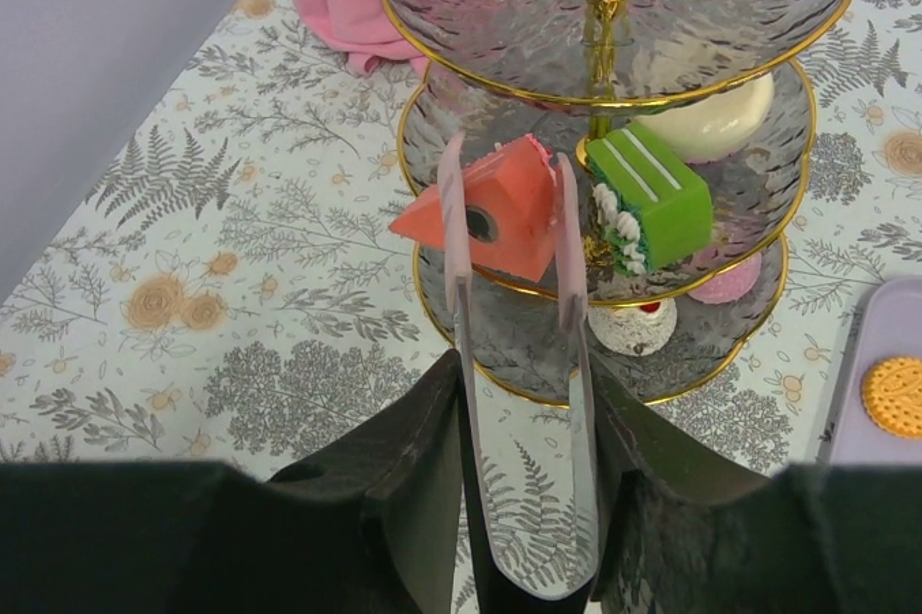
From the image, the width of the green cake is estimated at 44mm.
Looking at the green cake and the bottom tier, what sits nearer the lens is the green cake.
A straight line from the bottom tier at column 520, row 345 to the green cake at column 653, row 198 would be 174mm long.
